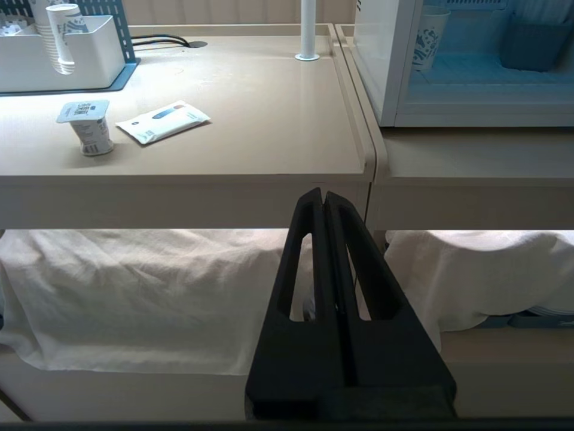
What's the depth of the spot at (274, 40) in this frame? ~995 millimeters.
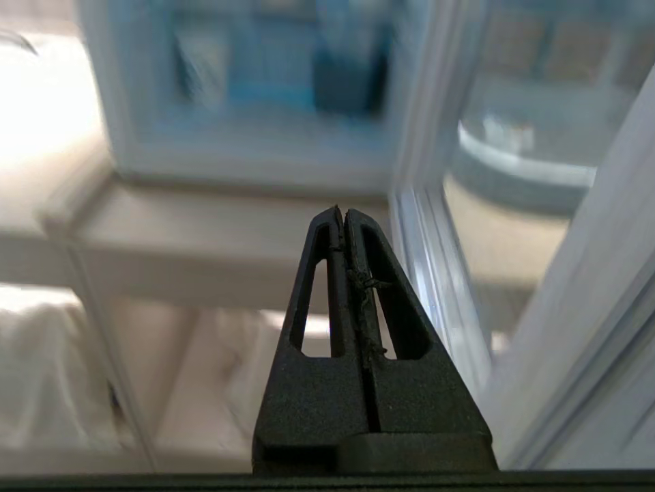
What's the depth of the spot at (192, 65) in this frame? ~574 millimeters.
